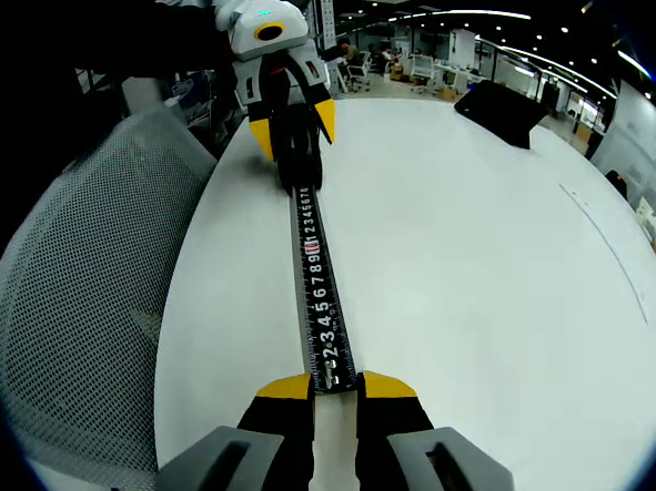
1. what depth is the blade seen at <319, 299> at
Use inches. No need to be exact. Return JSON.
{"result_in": 6}
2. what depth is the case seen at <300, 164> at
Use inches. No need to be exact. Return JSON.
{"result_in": 9}
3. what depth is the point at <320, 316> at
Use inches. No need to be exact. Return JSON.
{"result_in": 6}
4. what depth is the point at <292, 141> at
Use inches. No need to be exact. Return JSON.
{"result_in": 9}
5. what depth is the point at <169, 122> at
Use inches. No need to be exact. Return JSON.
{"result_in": 11}
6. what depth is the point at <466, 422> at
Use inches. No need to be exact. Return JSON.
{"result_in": 4}
